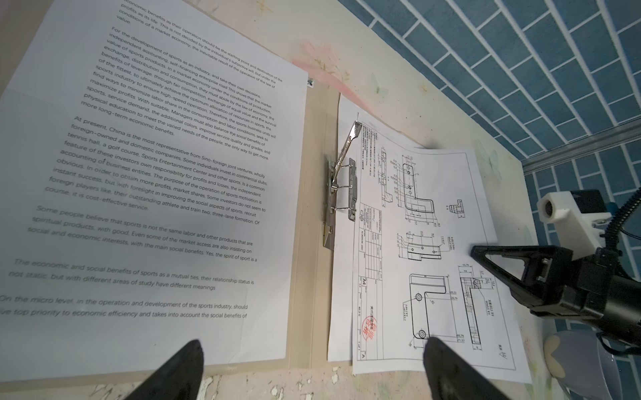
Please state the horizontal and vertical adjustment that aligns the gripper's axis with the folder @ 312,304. The gripper should go 0.2 centimetres to the right and 8.4 centimetres down.
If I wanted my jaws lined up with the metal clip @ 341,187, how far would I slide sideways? About 3.6 centimetres to the right.
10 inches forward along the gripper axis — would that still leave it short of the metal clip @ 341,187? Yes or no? No.
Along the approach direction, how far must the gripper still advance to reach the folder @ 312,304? Around 10.1 centimetres to go.
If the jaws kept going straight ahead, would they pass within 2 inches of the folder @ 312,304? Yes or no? No.
